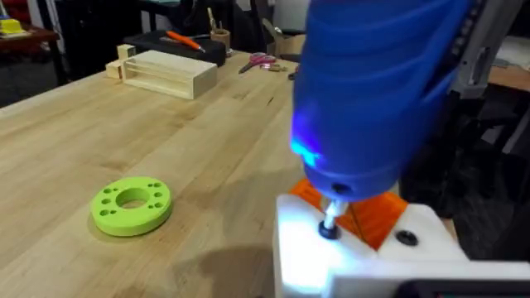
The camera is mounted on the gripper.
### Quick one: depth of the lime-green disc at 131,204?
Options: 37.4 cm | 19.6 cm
37.4 cm

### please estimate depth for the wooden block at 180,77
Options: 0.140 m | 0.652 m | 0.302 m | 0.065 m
0.652 m

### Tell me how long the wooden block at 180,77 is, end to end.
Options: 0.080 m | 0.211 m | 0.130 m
0.211 m

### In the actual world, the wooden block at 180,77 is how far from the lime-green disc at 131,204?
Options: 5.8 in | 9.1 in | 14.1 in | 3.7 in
14.1 in

